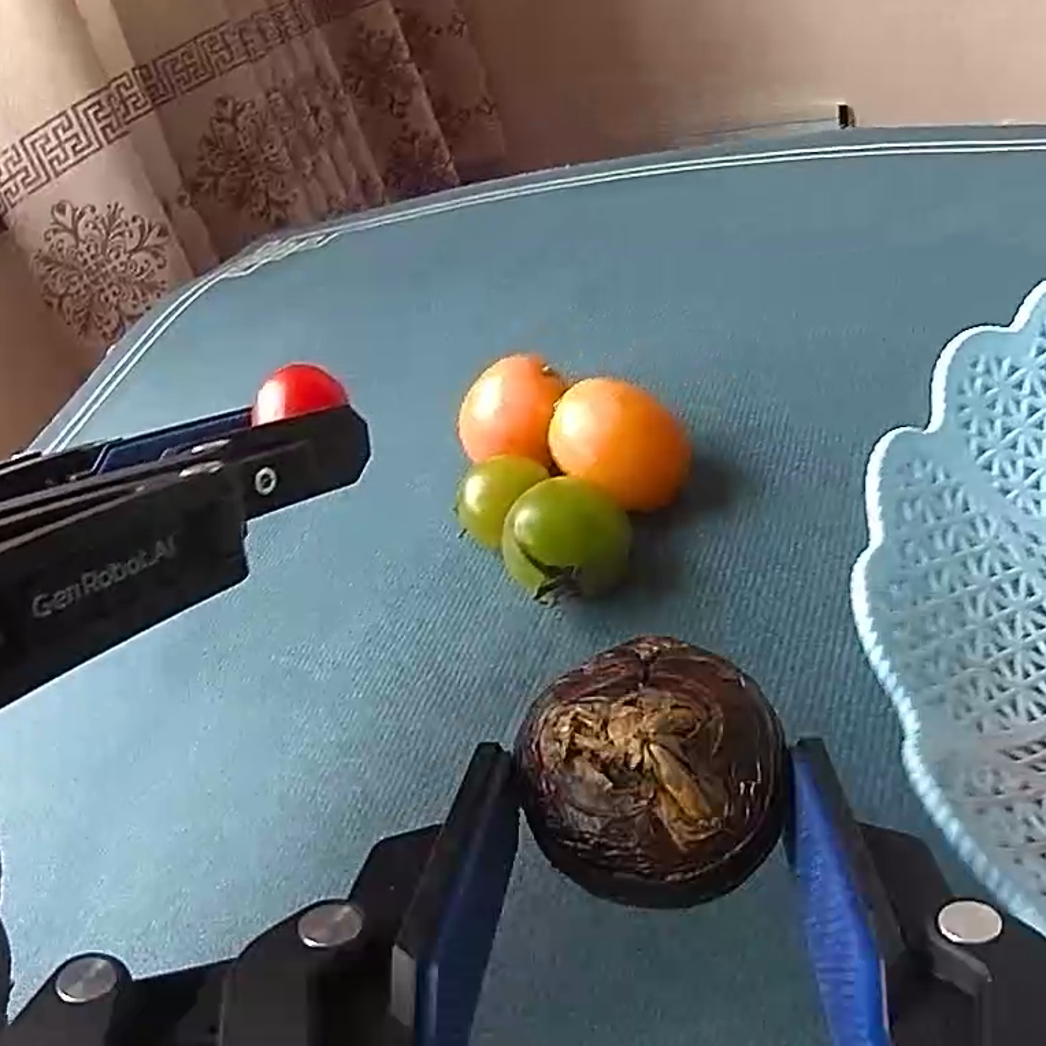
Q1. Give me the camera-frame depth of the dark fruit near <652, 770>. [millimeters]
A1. 105 mm

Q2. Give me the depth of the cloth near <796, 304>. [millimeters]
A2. 322 mm

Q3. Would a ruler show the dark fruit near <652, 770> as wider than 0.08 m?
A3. no

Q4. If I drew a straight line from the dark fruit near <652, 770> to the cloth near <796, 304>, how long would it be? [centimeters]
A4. 25.8 cm

